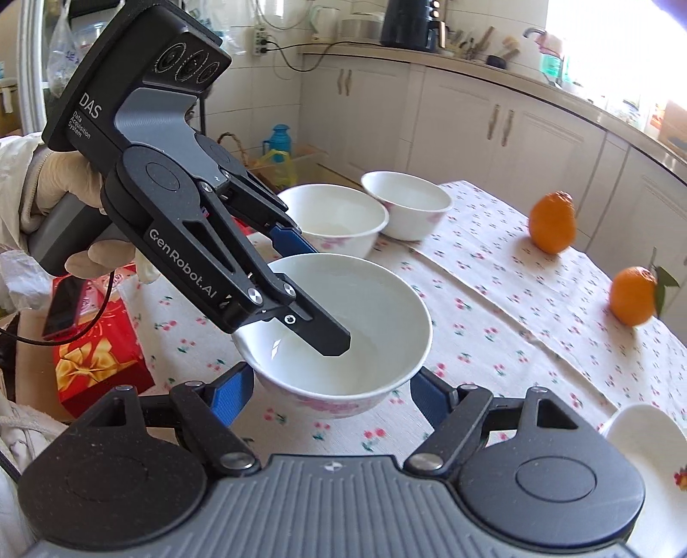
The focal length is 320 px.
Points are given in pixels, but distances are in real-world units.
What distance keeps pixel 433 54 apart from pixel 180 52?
1248 millimetres

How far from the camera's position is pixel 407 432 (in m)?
0.192

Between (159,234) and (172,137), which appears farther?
(172,137)

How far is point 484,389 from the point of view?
91mm

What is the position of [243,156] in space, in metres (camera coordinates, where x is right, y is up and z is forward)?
(-0.407, 0.627, 1.316)

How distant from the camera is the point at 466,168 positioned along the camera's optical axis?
108.8 centimetres

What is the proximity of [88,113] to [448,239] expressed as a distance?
0.386m

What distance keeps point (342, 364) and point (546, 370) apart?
20.4cm

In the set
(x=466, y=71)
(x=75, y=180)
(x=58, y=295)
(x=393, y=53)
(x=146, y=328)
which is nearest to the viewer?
(x=75, y=180)

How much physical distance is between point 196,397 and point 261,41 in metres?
1.792

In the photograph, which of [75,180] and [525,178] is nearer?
[75,180]

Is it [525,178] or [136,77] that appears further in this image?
[525,178]

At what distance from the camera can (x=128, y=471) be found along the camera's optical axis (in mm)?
46

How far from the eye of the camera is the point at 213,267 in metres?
0.102

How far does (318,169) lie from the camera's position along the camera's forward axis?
5.739ft

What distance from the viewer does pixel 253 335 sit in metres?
0.149

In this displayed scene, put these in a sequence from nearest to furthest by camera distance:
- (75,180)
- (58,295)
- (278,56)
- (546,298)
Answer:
(75,180)
(546,298)
(58,295)
(278,56)

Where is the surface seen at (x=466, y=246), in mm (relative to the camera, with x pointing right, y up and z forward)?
(168, 61, 375)

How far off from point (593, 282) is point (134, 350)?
0.660 meters

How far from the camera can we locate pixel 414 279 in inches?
12.47

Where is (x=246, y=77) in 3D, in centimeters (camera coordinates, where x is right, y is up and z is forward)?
(-46.0, 115.2, 136.5)

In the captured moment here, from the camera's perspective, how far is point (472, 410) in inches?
3.08

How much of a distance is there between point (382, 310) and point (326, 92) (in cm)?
170.2
